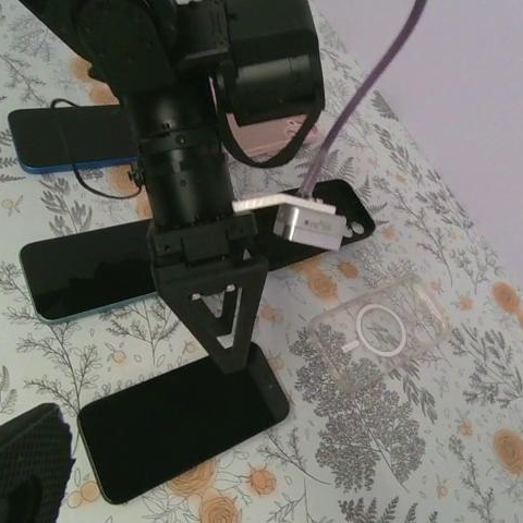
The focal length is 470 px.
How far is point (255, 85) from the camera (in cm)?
27.2
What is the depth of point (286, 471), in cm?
35.9
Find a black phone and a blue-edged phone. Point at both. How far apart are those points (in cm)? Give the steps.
Black phone: at (154, 429), depth ≈ 33.2 cm
Blue-edged phone: at (99, 144), depth ≈ 43.5 cm
Difference in the image plane ≈ 24.4 cm
Depth difference = 43.5 − 33.2 = 10.3 cm
Distance = √(difference in the image plane² + depth difference²) = √(24.4² + 10.3²) = 26.5 cm
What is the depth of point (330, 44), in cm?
68.6
